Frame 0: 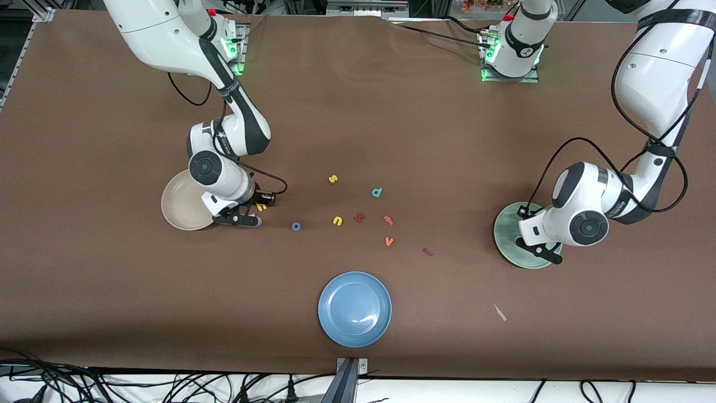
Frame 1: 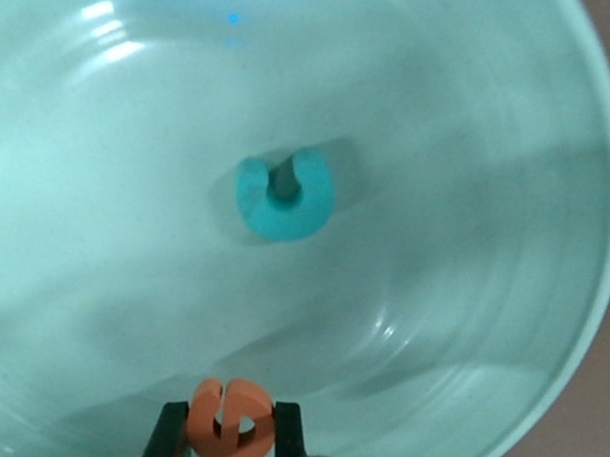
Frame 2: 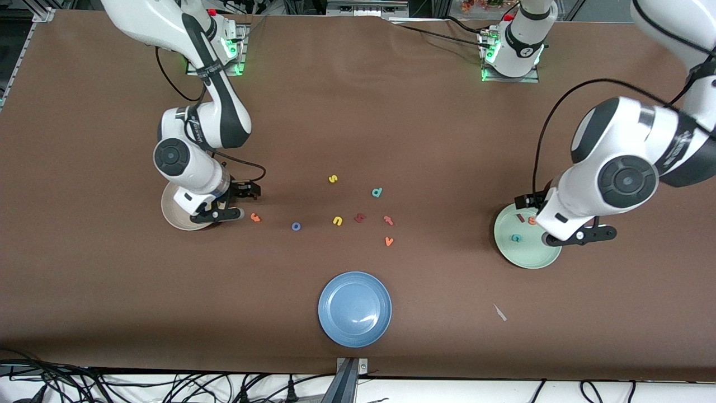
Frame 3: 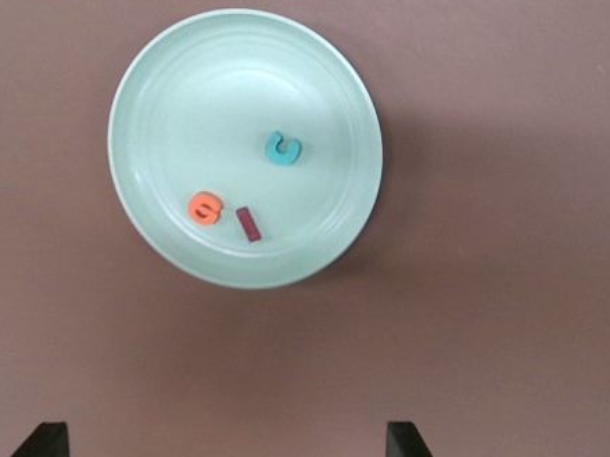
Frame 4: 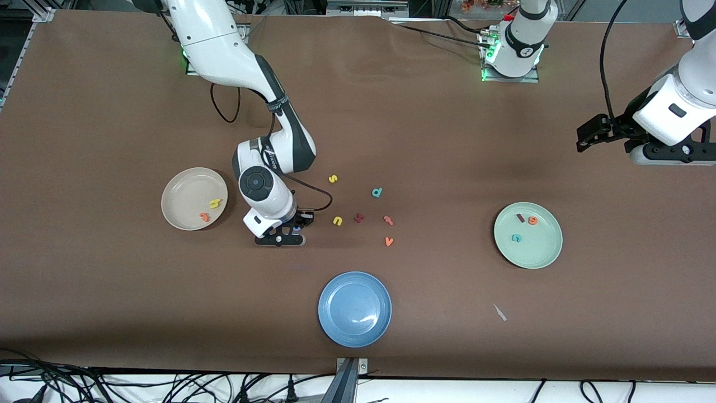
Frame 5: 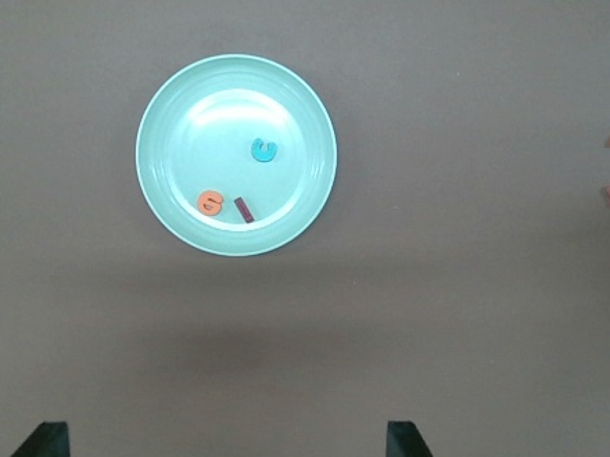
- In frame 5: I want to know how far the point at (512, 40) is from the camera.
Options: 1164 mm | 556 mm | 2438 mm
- 556 mm
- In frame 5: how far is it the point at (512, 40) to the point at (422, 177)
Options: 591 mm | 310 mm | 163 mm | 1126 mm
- 163 mm
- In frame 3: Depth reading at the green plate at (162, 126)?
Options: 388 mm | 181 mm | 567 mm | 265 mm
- 388 mm
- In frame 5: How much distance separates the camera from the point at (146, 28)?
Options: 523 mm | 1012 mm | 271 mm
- 523 mm
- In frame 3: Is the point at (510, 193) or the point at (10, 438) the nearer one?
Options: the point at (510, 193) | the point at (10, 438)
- the point at (510, 193)
